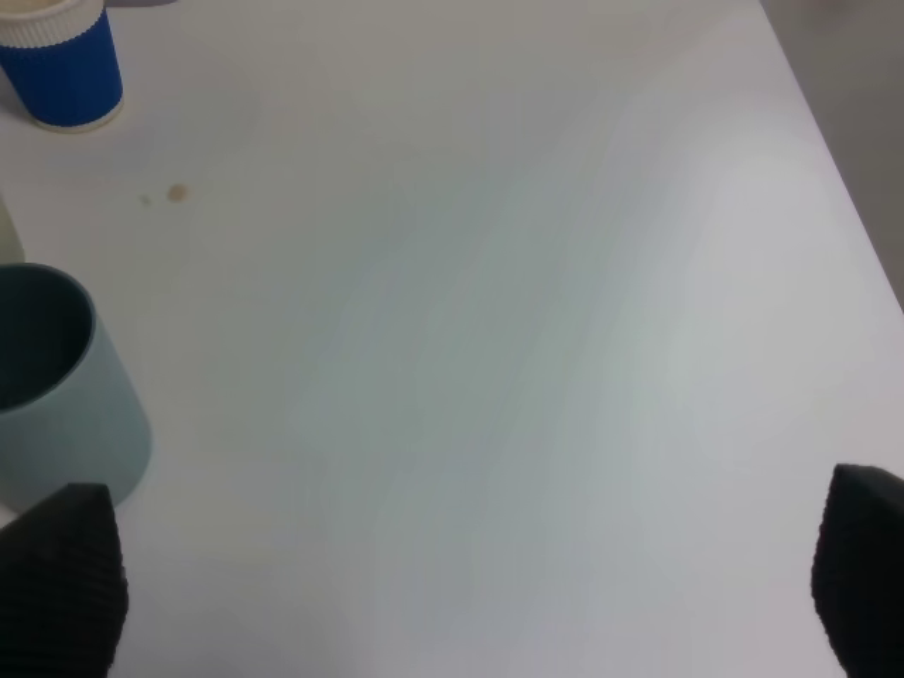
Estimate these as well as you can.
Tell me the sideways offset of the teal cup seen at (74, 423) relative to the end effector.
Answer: 14.8 cm to the left
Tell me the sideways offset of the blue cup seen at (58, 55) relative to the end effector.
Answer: 21.3 cm to the left
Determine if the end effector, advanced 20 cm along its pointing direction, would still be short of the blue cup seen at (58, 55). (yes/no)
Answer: yes
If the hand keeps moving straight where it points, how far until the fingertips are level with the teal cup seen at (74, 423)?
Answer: 19.6 cm
